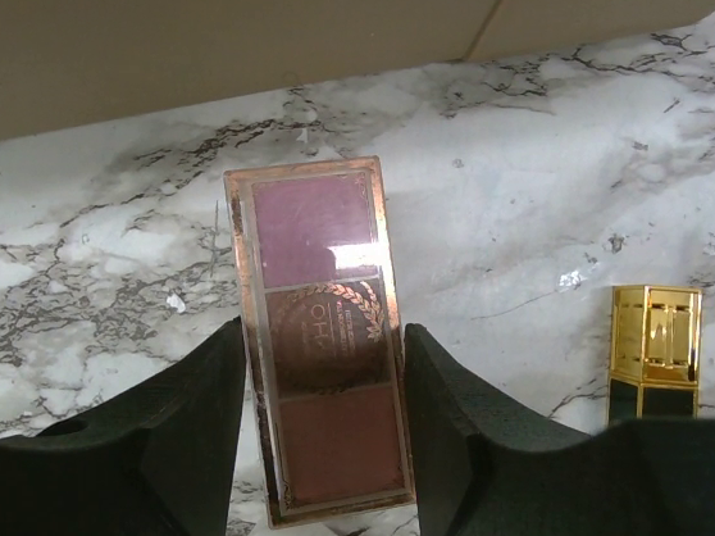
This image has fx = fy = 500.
Input: At what distance from the camera does the spot at 350,351 appear?
1) 10 cm
2) 4 cm
3) 15 cm
4) 7 cm
Output: 3) 15 cm
Input: Depth of the spot at 665,386 from the viewer?
1) 48 cm
2) 30 cm
3) 19 cm
4) 12 cm
Output: 3) 19 cm
Input: Is the spot at 424,460 nearer to the point the photo was taken from than the spot at 390,132?
1) No
2) Yes
Output: 2) Yes
